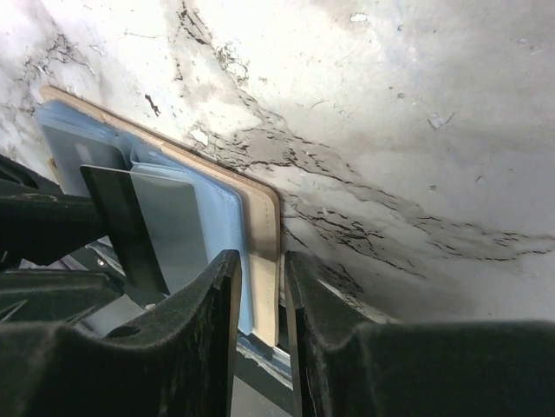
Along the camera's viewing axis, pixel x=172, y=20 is 11.6 cm out.
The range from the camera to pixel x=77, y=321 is 16.8 cm.
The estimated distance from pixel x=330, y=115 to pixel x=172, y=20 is 6.0 cm.
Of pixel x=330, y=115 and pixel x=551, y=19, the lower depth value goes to pixel x=551, y=19.
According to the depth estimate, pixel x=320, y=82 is 9.7 cm from the camera.
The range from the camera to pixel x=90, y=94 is 17.8 cm.
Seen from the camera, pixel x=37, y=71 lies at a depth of 20.1 cm.
